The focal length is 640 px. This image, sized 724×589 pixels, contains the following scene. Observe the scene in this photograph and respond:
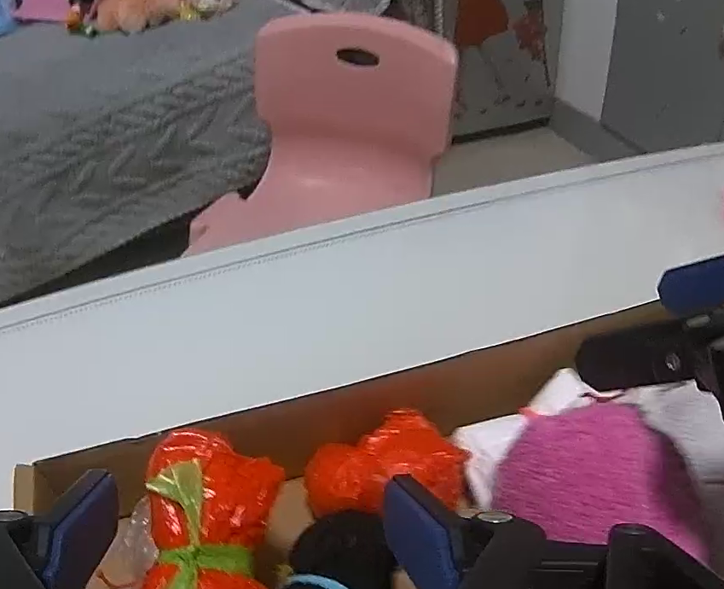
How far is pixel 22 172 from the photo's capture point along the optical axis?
813 mm

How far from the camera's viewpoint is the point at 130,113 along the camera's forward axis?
0.84 metres

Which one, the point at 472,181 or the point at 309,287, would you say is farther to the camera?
the point at 472,181

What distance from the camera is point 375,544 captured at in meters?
0.19

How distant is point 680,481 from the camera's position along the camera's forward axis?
165 mm

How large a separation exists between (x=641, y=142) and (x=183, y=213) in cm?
99.8

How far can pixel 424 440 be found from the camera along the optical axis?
0.732ft

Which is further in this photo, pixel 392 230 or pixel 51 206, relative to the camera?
pixel 51 206

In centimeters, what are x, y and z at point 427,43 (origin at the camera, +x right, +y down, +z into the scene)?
(8.5, -29.3, 70.9)

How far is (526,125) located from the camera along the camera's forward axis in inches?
60.09

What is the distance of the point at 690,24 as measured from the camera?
1071 mm

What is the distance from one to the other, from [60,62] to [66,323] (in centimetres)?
72.4

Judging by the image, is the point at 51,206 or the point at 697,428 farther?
the point at 51,206

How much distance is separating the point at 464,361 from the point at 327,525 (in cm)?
8.3

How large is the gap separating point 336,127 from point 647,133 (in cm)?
83.4

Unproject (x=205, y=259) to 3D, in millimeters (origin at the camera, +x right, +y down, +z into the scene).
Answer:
(-90, -21, 359)

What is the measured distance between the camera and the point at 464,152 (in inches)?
56.14
